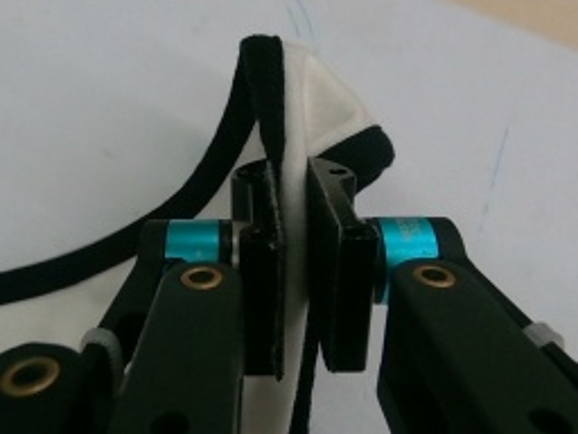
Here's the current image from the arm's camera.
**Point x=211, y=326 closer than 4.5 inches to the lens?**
yes

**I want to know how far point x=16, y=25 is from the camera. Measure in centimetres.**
16.7 centimetres

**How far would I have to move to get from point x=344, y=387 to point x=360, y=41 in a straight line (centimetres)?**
12.2 centimetres

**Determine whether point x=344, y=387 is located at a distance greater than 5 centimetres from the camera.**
yes

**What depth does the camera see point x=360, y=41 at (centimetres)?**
18.4 centimetres

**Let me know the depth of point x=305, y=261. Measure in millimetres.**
99 millimetres

